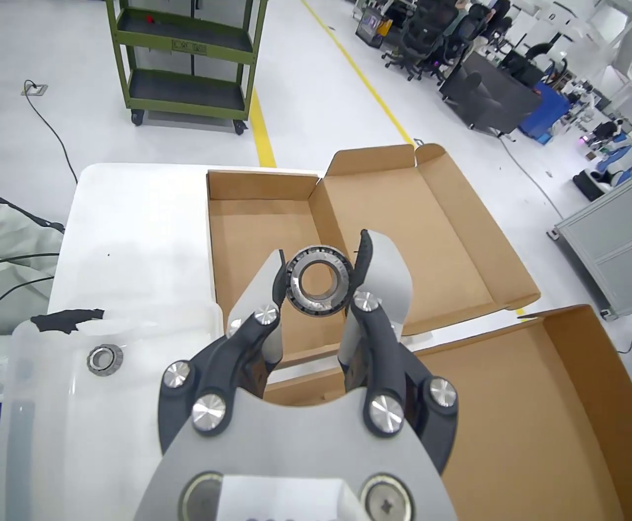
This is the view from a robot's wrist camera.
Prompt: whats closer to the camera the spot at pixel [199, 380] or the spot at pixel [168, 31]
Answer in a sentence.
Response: The nearer to the camera, of the spot at pixel [199, 380] and the spot at pixel [168, 31], is the spot at pixel [199, 380].

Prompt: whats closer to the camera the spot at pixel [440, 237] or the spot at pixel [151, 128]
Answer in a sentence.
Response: The nearer to the camera, of the spot at pixel [440, 237] and the spot at pixel [151, 128], is the spot at pixel [440, 237].

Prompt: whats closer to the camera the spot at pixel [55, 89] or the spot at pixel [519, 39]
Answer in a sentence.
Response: The nearer to the camera, of the spot at pixel [55, 89] and the spot at pixel [519, 39], is the spot at pixel [55, 89].

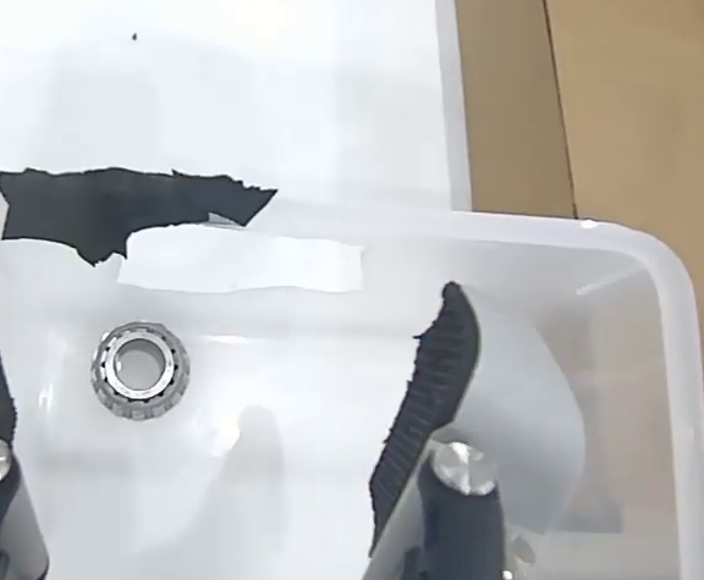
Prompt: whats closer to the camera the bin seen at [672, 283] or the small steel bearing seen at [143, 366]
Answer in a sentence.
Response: The nearer to the camera, of the bin seen at [672, 283] and the small steel bearing seen at [143, 366], is the bin.

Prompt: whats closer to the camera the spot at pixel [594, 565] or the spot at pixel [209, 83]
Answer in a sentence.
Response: The nearer to the camera, of the spot at pixel [594, 565] and the spot at pixel [209, 83], is the spot at pixel [594, 565].

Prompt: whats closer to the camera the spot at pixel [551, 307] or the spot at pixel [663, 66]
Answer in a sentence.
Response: The nearer to the camera, of the spot at pixel [551, 307] and the spot at pixel [663, 66], is the spot at pixel [551, 307].

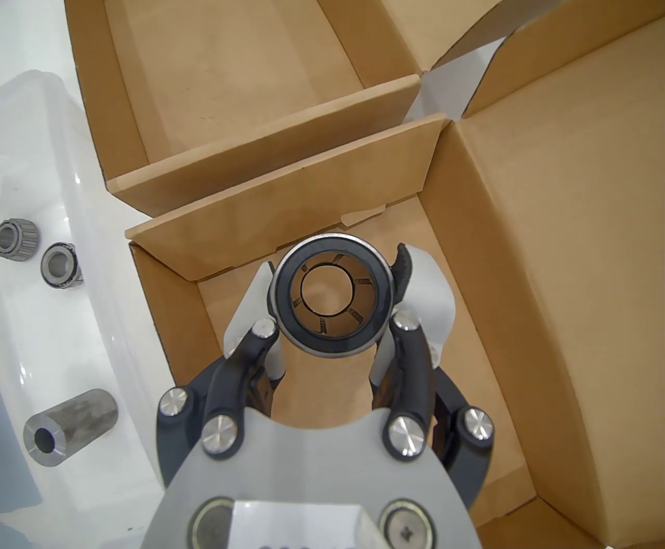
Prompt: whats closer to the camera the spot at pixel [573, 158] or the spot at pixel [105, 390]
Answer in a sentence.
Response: The nearer to the camera, of the spot at pixel [573, 158] and the spot at pixel [105, 390], is the spot at pixel [573, 158].

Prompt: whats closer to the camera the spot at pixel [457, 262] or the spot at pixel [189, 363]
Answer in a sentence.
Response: The nearer to the camera, of the spot at pixel [457, 262] and the spot at pixel [189, 363], is the spot at pixel [189, 363].

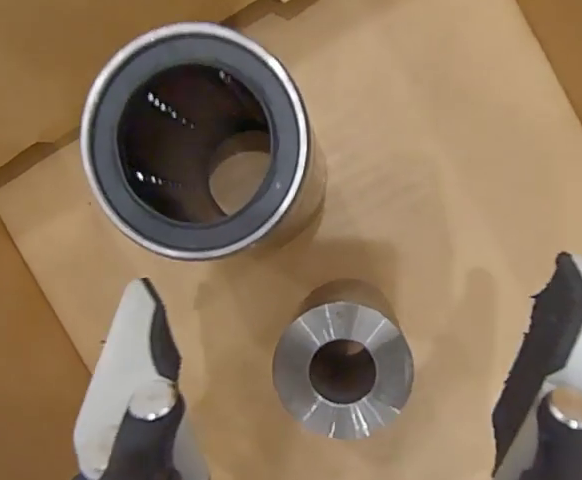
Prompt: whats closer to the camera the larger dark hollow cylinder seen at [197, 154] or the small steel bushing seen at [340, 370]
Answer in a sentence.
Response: The nearer to the camera, of the larger dark hollow cylinder seen at [197, 154] and the small steel bushing seen at [340, 370], is the small steel bushing.

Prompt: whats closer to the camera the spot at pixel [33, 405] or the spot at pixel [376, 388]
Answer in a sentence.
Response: The nearer to the camera, of the spot at pixel [33, 405] and the spot at pixel [376, 388], is the spot at pixel [376, 388].

